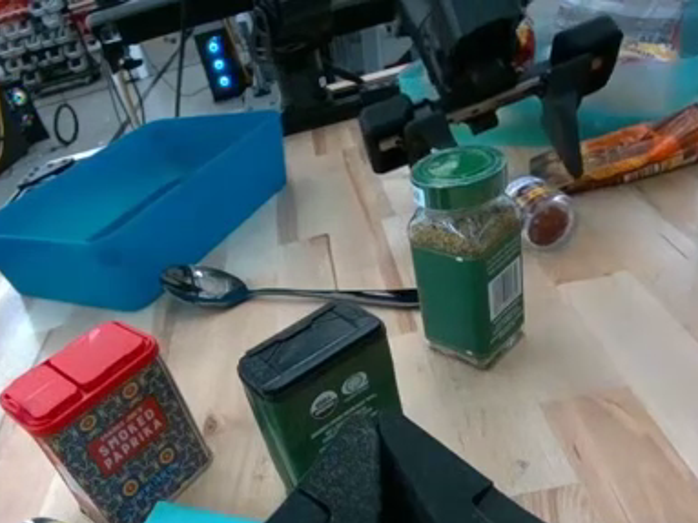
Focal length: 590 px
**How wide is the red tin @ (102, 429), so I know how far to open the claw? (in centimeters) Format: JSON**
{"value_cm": 6}

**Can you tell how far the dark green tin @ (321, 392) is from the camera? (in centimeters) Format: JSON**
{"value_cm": 23}

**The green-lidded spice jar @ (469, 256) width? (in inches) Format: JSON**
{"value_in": 2}

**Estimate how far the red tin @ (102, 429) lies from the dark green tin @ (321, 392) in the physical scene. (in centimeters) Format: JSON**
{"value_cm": 10}

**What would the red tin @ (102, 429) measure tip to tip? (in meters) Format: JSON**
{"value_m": 0.09}

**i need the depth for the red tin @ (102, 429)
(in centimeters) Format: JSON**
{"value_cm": 26}

